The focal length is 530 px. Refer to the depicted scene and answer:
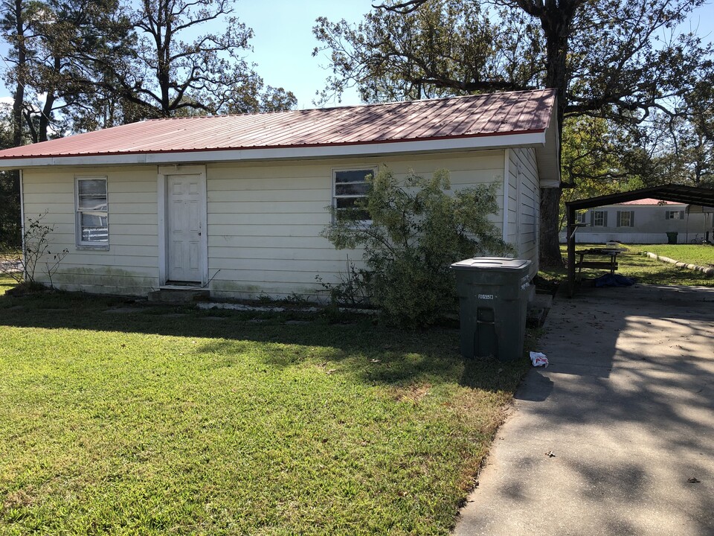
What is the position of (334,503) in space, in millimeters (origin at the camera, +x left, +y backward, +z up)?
(125, -2910, -1295)

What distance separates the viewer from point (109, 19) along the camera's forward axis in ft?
83.1

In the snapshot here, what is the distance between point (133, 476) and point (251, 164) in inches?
274

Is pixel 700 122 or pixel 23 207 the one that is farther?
pixel 700 122

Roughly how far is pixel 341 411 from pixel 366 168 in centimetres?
534

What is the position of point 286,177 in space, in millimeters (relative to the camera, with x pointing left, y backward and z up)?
(1226, -9227, 1576)

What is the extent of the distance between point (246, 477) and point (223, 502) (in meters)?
0.29

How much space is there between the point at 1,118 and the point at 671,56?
111 feet

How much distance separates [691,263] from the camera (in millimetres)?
17844

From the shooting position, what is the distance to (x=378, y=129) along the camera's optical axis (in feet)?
28.7

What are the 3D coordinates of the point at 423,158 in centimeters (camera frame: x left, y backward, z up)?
(-106, -842, 175)

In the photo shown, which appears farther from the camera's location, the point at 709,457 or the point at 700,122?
the point at 700,122

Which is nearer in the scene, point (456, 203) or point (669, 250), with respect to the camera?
point (456, 203)

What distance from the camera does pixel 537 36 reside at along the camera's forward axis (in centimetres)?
1897

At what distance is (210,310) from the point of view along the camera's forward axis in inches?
355

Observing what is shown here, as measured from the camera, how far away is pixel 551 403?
461 cm

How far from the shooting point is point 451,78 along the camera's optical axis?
19922mm

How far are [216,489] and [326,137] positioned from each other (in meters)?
6.54

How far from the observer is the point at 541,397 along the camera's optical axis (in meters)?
4.75

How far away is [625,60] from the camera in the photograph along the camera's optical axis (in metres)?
16.9

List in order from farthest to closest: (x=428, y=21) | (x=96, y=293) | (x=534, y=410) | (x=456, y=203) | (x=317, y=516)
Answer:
(x=428, y=21), (x=96, y=293), (x=456, y=203), (x=534, y=410), (x=317, y=516)

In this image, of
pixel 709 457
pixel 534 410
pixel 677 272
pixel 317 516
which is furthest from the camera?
pixel 677 272

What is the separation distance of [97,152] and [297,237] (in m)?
3.85
